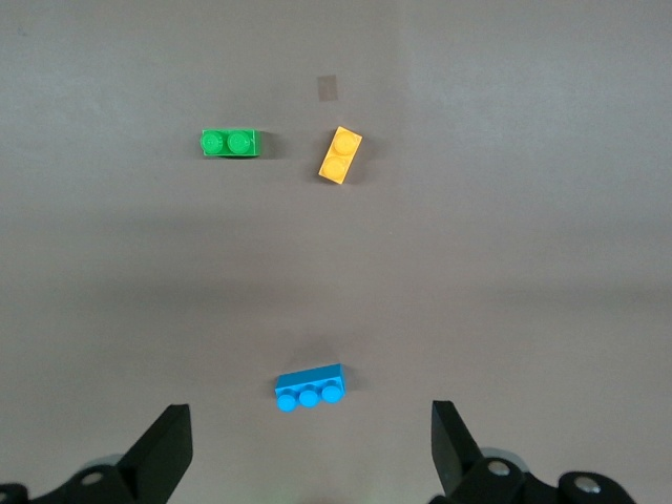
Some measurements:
Input: Rotating the picture 90 degrees counterclockwise, which would sit farther right, the block at (x=309, y=387) or the green brick at (x=217, y=142)?
[A] the green brick [B] the block
Output: B
Input: If this photo were turned upside down, which would then appear lower in it: the green brick at (x=217, y=142) or the block at (x=309, y=387)?
[A] the green brick [B] the block
Output: A
